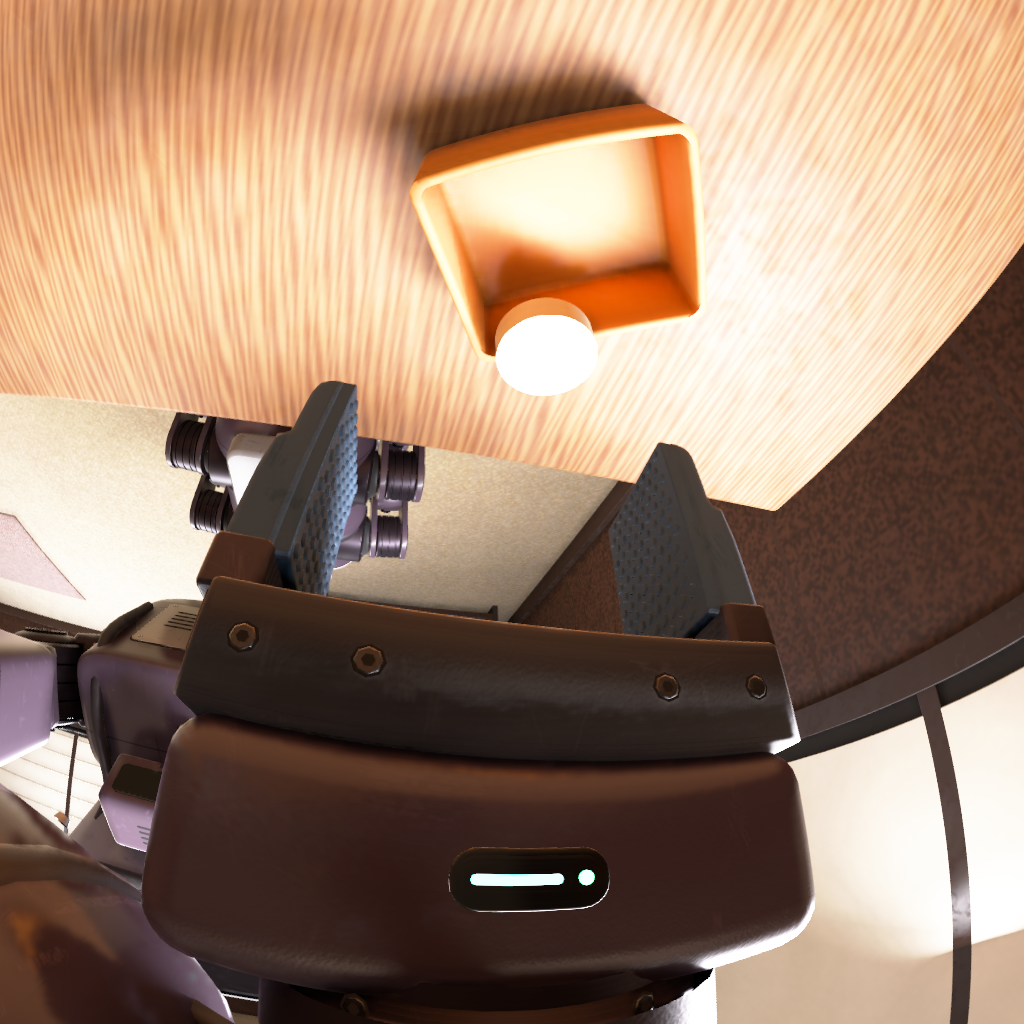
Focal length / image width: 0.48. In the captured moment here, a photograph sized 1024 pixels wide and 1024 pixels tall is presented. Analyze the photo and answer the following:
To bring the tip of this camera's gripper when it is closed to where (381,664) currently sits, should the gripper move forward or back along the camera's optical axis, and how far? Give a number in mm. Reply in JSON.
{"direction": "back", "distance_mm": 71}

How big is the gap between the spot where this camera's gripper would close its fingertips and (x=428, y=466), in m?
1.550

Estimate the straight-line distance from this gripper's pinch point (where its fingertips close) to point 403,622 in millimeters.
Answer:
72

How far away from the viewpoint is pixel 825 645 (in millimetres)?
833

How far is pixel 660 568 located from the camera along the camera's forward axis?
0.111m

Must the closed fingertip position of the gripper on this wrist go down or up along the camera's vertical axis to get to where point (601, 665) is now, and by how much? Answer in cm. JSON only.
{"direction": "down", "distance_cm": 3.5}

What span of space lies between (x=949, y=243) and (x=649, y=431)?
0.340 m

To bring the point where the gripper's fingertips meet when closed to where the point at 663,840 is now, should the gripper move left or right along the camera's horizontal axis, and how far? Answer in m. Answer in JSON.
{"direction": "right", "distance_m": 0.023}

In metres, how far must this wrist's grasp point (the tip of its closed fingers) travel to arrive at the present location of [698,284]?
0.190

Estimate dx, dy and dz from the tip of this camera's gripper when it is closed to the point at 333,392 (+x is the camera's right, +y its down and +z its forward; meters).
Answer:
(-0.038, -0.015, -0.026)

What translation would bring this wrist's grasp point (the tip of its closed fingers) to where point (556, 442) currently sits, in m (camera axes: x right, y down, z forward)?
(0.044, -0.051, 0.312)

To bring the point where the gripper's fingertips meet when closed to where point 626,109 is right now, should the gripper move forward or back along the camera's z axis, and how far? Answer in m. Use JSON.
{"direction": "forward", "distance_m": 0.063}

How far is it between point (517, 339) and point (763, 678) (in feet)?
0.706

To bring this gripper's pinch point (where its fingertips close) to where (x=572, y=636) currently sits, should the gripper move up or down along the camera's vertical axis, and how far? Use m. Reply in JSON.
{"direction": "down", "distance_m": 0.031}

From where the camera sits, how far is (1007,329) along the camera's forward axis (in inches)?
18.51

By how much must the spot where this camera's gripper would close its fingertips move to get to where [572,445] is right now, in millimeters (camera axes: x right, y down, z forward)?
(60, -49, 317)

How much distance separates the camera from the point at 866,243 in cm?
26.2

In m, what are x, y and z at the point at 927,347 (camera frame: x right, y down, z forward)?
(0.409, -0.162, 0.336)

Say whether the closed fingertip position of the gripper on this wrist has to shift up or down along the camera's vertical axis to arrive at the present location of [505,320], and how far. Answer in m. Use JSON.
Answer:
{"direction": "up", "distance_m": 0.091}

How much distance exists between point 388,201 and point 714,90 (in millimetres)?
210
